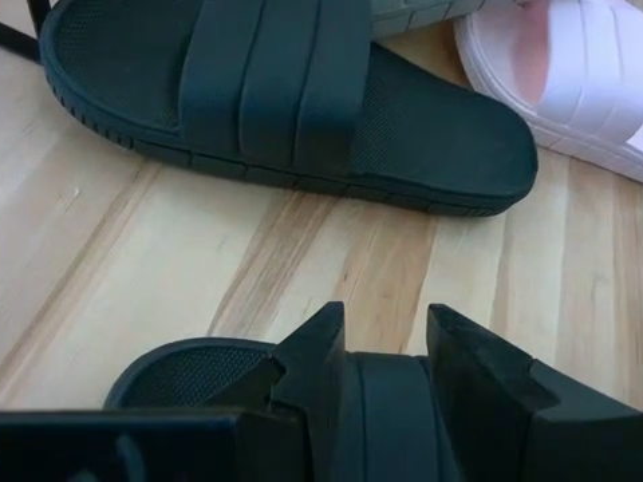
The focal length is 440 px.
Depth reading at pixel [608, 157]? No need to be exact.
30 centimetres

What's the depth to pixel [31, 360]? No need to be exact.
16 centimetres

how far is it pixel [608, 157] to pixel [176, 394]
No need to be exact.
32 centimetres

